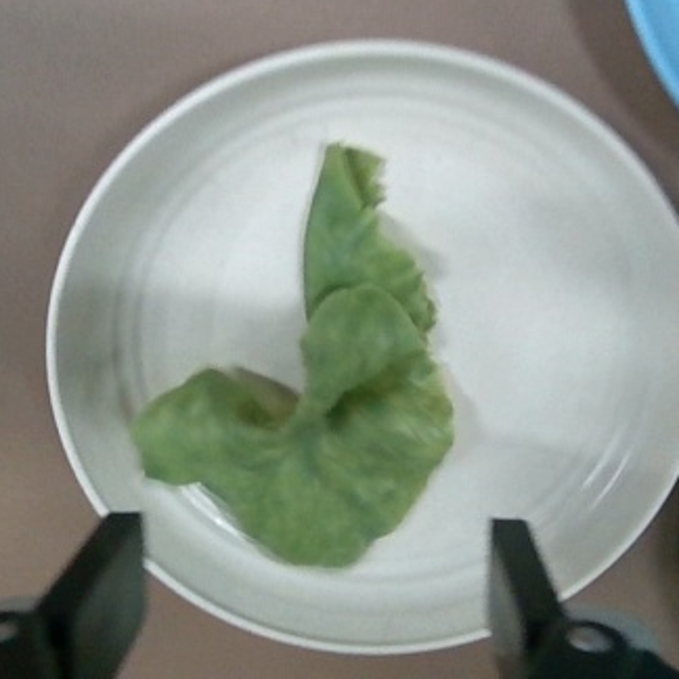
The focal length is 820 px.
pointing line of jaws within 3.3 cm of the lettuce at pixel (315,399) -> yes
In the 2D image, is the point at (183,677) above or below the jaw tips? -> below
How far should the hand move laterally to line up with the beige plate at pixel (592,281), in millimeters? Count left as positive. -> -79
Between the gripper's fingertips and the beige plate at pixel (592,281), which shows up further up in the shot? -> the beige plate at pixel (592,281)
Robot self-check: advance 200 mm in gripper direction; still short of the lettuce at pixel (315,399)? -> no
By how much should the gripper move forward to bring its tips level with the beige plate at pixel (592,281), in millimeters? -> 90
